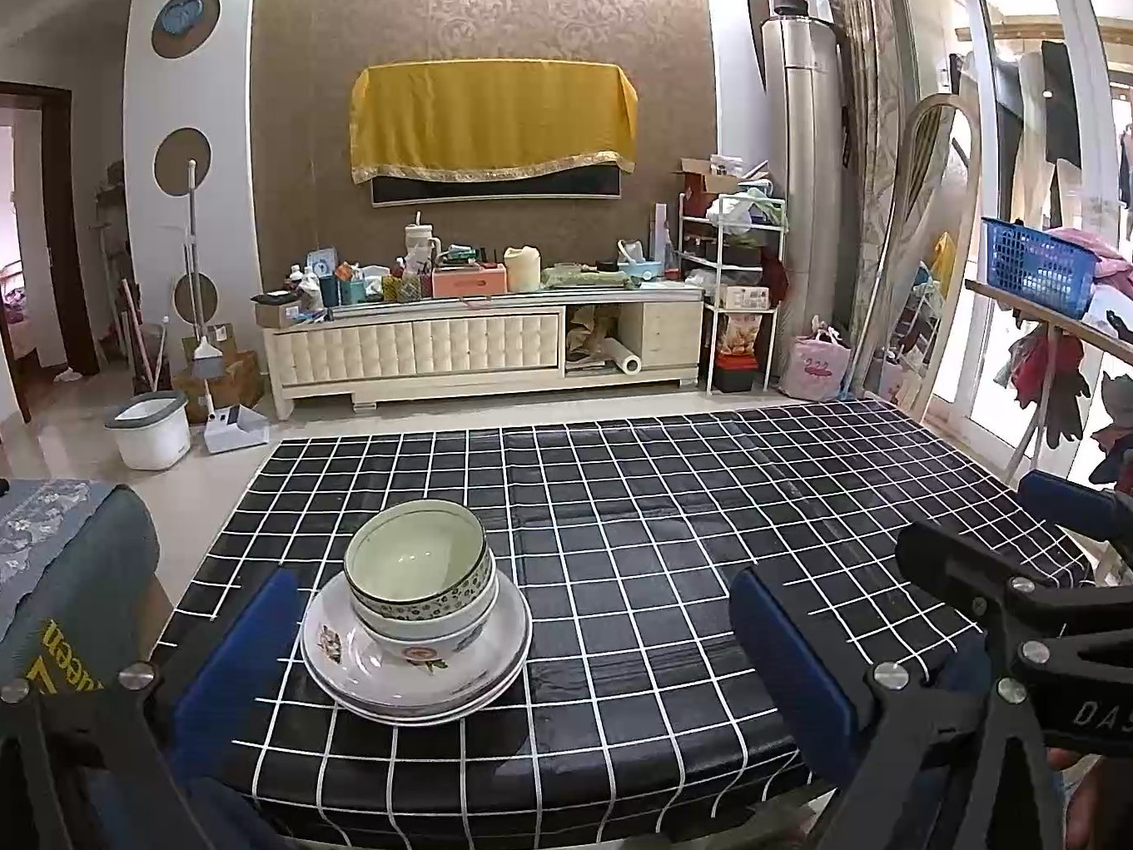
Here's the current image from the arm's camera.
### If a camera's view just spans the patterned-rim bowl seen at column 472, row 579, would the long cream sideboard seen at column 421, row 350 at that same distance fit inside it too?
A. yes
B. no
B

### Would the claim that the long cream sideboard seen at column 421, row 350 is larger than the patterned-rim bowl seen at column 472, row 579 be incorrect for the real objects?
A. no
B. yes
A

